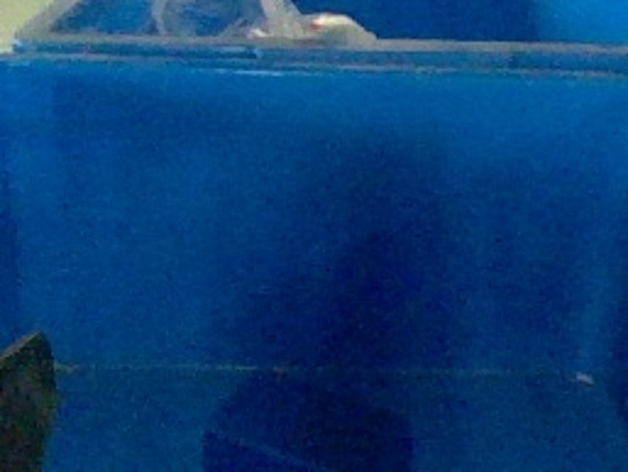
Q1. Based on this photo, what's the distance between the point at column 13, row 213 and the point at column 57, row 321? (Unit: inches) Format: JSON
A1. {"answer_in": 2.3}

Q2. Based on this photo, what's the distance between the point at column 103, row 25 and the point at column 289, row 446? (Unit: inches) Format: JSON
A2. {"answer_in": 11.9}

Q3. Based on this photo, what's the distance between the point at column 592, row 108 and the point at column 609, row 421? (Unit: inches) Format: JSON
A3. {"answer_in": 5.7}

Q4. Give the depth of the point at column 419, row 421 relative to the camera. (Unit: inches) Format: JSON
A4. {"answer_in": 17.9}

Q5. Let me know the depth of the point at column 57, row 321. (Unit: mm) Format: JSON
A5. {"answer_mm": 484}

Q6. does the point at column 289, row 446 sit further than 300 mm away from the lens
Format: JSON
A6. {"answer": true}

